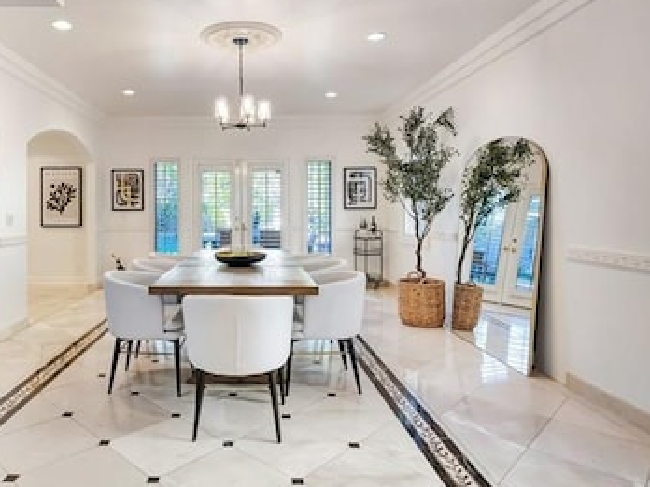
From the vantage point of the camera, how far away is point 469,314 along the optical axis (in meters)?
5.07

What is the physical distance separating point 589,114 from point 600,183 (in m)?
0.49

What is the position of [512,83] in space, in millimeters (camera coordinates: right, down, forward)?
(1572, -1411, 4324)

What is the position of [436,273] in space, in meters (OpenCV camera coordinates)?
(1.27, 0.35, 5.99)

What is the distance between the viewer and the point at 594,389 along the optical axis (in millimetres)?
3493

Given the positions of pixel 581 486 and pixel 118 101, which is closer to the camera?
pixel 581 486

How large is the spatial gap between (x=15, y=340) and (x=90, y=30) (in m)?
3.00

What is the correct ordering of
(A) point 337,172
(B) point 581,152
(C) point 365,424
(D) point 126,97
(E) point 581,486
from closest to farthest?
(E) point 581,486
(C) point 365,424
(B) point 581,152
(D) point 126,97
(A) point 337,172

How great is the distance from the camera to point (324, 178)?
7986 millimetres

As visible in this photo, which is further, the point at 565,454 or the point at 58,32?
the point at 58,32

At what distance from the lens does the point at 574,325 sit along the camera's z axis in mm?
3725

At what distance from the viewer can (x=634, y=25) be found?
3.04 meters

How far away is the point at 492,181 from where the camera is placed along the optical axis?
4.56 meters

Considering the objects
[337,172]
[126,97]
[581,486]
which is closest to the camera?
[581,486]

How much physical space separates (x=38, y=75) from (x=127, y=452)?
4.27 meters

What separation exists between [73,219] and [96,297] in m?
1.59

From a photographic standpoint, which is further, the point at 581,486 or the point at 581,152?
the point at 581,152

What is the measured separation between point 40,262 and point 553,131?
7.11m

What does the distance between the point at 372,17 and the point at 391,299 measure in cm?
407

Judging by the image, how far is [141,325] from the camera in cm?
300

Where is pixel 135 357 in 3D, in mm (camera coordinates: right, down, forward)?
(-1694, 1002, 3929)

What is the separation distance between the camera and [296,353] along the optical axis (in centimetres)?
431

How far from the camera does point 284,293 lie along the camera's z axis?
2929 millimetres
